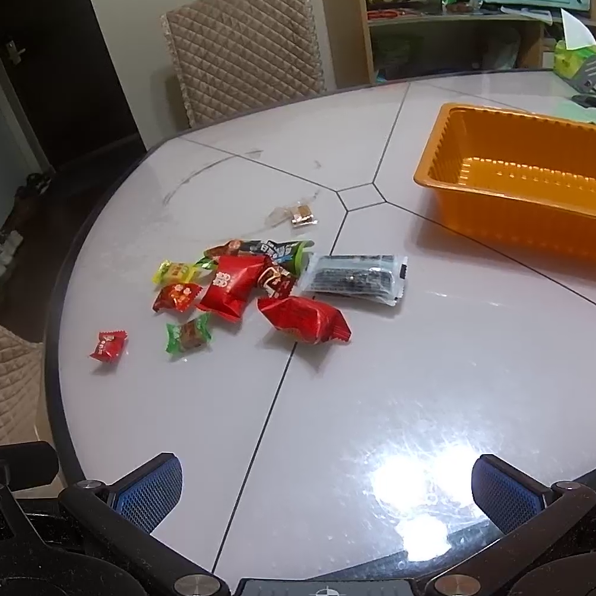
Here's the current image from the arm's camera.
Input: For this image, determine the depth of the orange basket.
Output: 464 mm
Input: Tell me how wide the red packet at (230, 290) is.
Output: 36 mm
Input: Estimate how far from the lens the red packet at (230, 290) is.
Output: 374 mm
